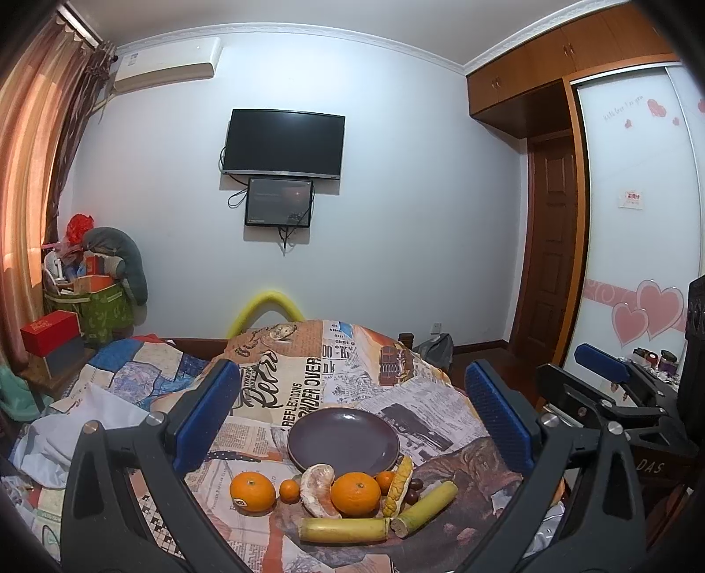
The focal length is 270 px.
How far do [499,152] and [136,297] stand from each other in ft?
9.995

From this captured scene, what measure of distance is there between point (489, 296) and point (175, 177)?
8.615 feet

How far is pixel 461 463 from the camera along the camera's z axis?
1.256 feet

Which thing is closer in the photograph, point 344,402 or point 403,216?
point 344,402

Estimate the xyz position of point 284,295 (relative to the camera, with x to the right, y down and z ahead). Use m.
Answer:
(-0.442, 0.072, 1.716)

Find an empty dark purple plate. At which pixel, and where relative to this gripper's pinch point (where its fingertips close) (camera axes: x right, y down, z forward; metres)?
(344, 439), offset (-0.016, 0.249, 0.309)

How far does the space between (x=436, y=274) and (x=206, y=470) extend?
194.1 centimetres

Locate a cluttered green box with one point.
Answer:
(104, 309)

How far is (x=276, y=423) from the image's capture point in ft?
1.500

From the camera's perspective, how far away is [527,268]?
208.4 cm

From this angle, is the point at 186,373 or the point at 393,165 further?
the point at 393,165

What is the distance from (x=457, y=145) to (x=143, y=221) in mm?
2358

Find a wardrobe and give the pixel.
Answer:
(639,221)

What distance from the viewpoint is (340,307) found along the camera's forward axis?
184.0 centimetres

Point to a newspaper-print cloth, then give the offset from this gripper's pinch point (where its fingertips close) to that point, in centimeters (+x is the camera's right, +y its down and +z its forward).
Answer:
(304, 388), offset (-12.3, 22.9, 51.5)

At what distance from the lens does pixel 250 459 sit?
0.347 metres

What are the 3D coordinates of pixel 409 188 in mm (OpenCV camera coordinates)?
(394, -676, 1802)

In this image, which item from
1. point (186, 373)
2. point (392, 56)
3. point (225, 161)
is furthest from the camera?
point (392, 56)

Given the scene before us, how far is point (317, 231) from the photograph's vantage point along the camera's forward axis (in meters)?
1.694

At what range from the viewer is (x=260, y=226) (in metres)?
1.593

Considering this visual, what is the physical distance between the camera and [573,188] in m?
1.516
